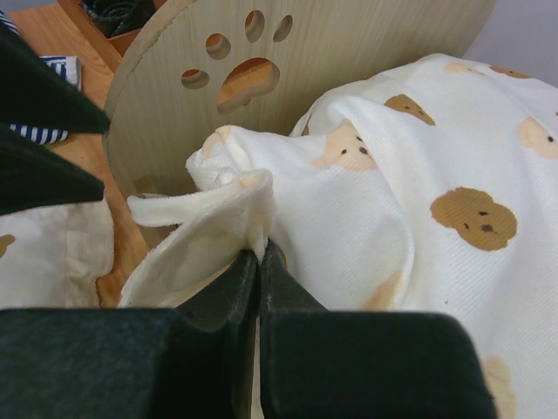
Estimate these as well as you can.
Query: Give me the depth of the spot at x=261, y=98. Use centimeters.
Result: about 24.9 cm
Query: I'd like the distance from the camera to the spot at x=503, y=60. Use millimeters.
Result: about 384 mm
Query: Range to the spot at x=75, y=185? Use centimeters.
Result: about 15.6 cm
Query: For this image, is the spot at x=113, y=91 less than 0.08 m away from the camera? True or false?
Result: false
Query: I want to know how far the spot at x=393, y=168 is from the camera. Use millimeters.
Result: about 166 mm
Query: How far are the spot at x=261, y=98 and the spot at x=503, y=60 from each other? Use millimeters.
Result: about 315 mm
